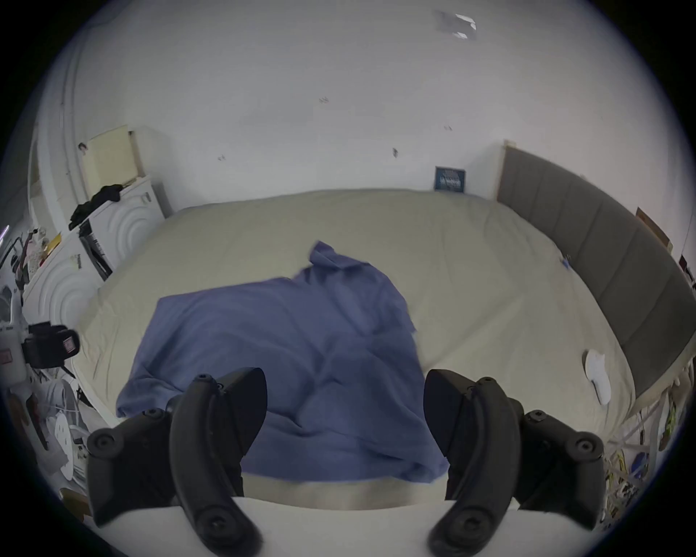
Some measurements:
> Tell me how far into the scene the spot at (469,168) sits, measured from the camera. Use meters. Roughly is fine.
0.89 m
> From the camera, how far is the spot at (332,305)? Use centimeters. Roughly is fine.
40 cm
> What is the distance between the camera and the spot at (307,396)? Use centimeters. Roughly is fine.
26 cm
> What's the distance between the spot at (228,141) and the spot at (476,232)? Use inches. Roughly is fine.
51 in
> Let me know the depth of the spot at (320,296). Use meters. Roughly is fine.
0.42 m
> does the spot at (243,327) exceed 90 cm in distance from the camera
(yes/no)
no
